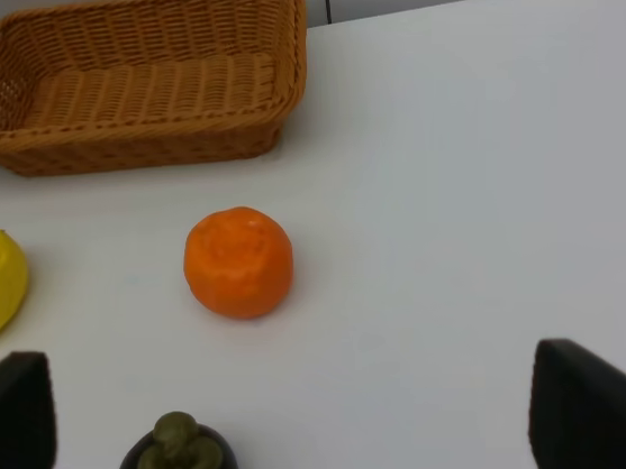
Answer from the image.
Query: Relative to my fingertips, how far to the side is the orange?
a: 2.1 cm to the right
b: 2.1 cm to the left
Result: b
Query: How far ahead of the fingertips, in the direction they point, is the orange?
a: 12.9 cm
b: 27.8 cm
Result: b
